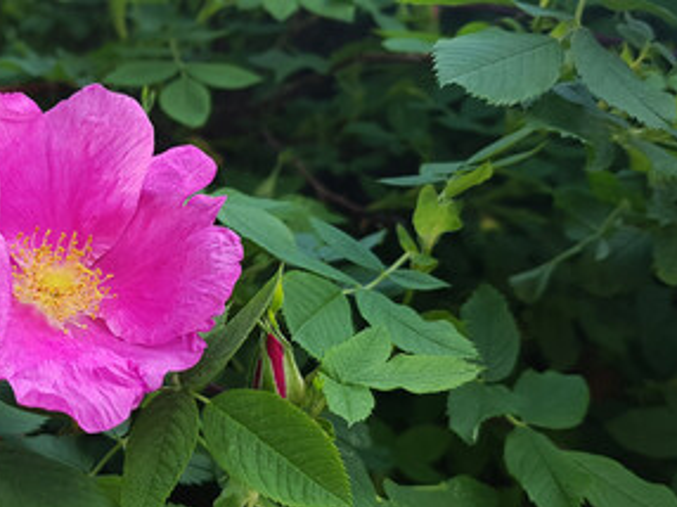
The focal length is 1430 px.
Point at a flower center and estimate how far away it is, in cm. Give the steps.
Location: (57, 278)
Edges: (17, 235), (95, 316)
Span in the image = √((95 - 17)² + (316 - 235)²) = 112 px
Physical span ≈ 2.2 cm
Depth = focal length × physical span / span in the image = 1430 × 2.2 / 112 = 28.1 cm
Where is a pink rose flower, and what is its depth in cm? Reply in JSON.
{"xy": [76, 249], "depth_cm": 28.3}
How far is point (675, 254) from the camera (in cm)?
36.3
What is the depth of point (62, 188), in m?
0.278
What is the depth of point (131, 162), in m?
0.273
